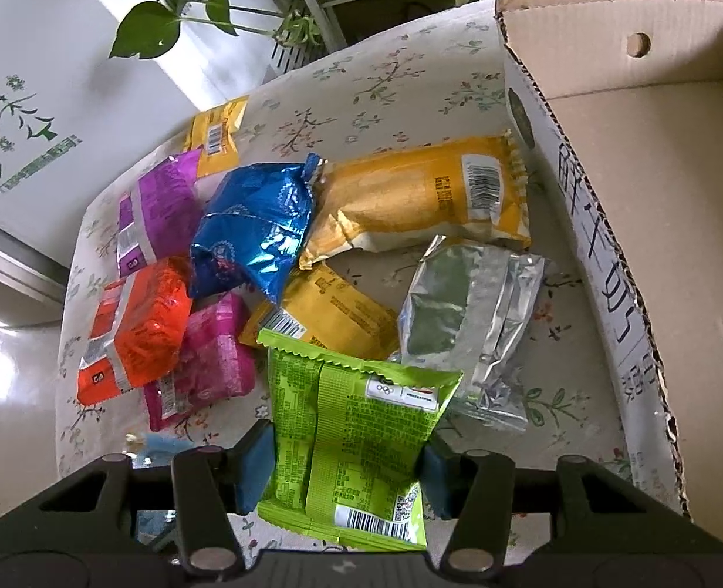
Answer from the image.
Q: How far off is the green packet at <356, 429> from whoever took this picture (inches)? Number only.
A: 5.0
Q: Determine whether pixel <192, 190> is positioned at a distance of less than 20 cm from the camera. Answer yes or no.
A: no
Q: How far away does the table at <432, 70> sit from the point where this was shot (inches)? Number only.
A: 12.3
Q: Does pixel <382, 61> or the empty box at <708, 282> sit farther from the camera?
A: pixel <382, 61>
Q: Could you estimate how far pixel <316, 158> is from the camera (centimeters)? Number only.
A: 24.0
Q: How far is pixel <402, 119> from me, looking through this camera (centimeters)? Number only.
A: 29.5
